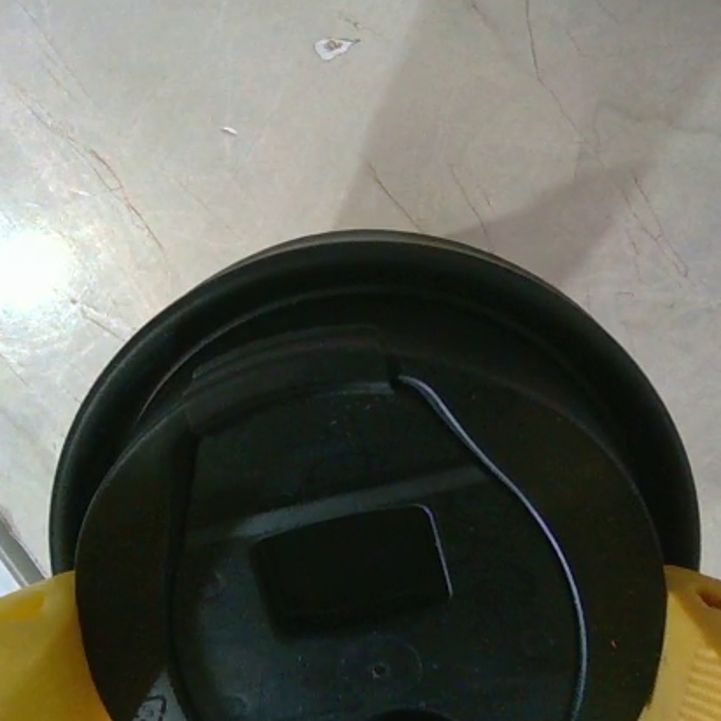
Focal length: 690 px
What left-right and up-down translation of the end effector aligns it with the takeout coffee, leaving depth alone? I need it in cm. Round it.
left by 0 / up by 2
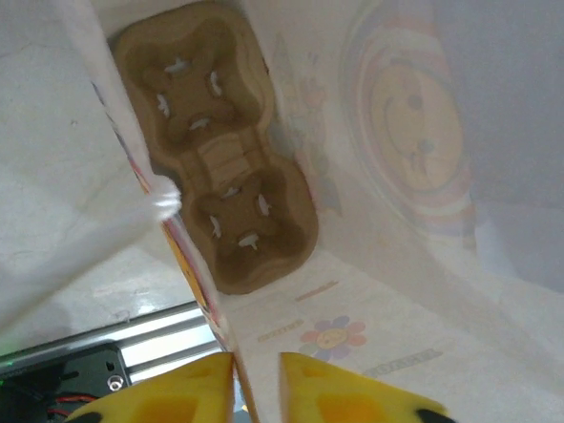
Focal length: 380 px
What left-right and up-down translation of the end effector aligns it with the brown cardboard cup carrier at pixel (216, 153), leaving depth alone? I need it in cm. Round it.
left by 3 / up by 0
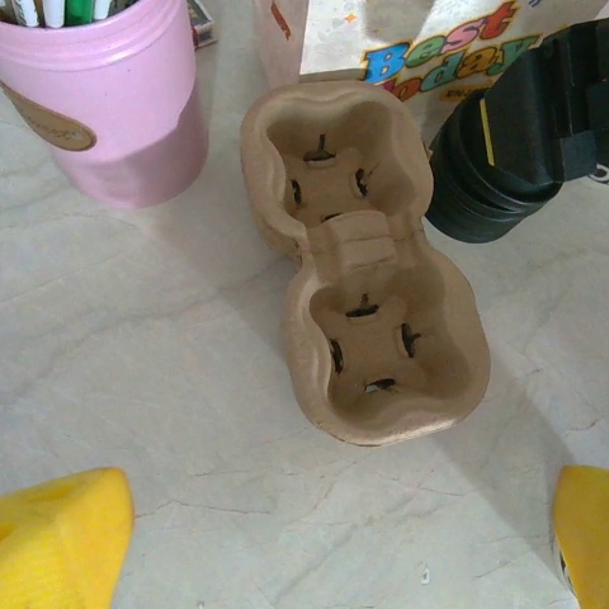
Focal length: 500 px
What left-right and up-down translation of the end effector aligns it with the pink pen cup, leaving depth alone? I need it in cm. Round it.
left by 12 / up by 5
